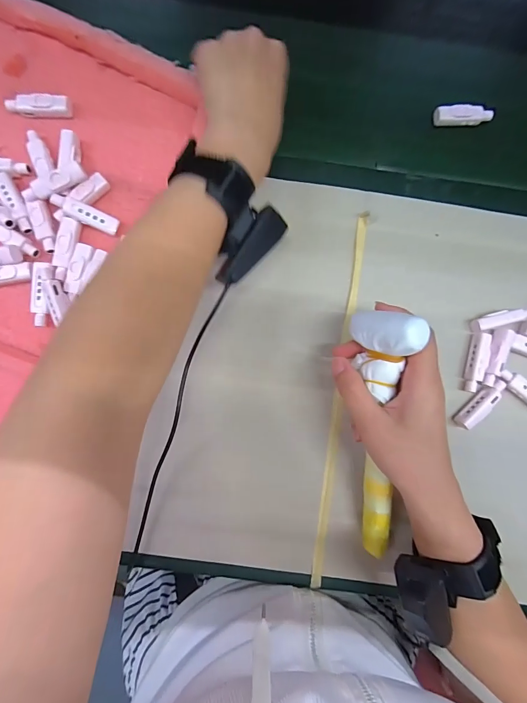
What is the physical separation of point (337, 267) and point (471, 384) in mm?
168

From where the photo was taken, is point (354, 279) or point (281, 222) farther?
point (354, 279)

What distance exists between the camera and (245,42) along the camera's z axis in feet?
0.862

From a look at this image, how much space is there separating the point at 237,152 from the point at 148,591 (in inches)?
18.01

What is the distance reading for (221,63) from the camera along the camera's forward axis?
260mm

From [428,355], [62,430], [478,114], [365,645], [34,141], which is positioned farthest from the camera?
[478,114]

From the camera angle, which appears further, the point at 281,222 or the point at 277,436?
the point at 277,436

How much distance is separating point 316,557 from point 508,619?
154mm

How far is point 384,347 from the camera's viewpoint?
254mm

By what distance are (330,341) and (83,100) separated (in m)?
0.331

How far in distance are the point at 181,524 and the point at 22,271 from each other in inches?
10.49

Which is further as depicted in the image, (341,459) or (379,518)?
(341,459)

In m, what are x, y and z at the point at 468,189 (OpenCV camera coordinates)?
(0.206, -0.163, 0.346)

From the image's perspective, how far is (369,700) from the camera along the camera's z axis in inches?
7.66

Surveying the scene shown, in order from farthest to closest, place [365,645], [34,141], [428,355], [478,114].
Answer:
1. [478,114]
2. [34,141]
3. [365,645]
4. [428,355]

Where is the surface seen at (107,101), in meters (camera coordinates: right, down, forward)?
(-0.149, -0.239, 0.329)

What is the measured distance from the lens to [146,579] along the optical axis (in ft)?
1.324

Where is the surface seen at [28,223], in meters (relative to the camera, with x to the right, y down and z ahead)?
(-0.213, -0.115, 0.310)

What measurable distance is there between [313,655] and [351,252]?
0.345 metres

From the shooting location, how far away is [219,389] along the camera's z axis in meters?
0.327

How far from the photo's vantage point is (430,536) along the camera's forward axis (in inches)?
10.08

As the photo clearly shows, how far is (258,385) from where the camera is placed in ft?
1.087

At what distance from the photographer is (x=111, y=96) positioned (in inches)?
12.95
